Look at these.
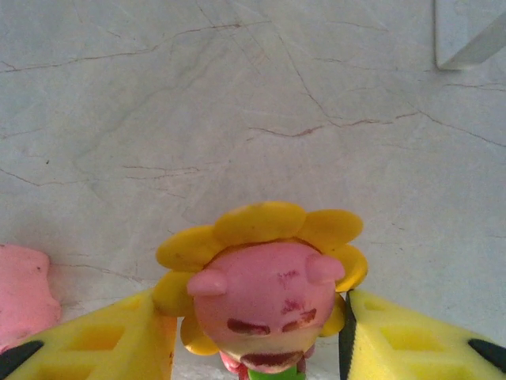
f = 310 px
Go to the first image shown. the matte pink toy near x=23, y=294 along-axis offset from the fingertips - 1.0 cm
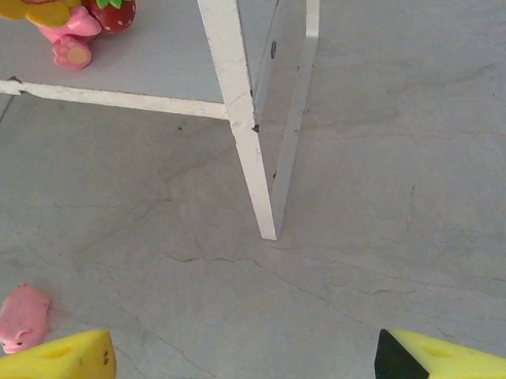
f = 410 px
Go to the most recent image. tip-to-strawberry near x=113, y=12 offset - 5.2 cm left, 6.8 cm up and 10.9 cm forward
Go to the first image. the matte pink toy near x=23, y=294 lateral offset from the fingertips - 7.8 cm left
